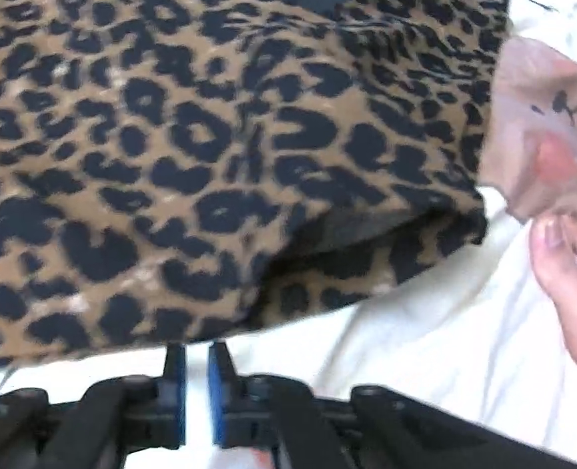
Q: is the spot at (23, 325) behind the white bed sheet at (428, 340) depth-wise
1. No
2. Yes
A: 1. No
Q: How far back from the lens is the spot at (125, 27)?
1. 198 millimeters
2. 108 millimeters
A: 1. 198 millimeters
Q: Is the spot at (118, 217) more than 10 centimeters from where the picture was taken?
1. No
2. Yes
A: 2. Yes
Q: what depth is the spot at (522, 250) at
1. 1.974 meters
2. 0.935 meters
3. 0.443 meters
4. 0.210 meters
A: 4. 0.210 meters
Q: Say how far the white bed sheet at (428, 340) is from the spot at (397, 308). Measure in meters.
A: 0.018 meters.
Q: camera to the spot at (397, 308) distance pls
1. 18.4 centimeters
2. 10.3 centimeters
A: 1. 18.4 centimeters
